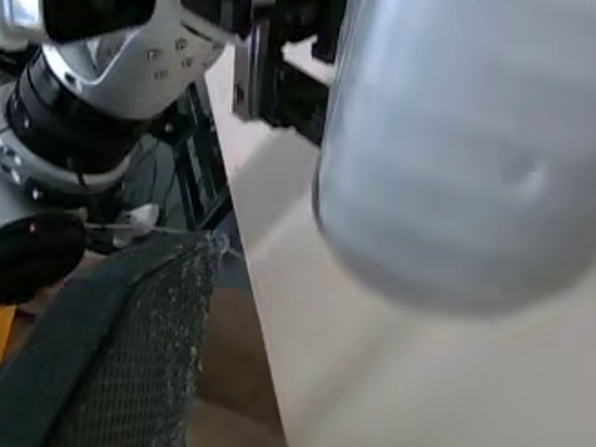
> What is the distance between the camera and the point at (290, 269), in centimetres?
Roughly 37.5 centimetres.
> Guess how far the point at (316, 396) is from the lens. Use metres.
0.310 metres from the camera.
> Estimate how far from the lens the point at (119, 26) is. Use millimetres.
Roughly 188 millimetres.
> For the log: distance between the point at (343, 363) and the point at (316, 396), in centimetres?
Looks like 1.9 centimetres.
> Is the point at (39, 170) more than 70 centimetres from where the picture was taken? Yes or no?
no
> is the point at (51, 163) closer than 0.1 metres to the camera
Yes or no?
no
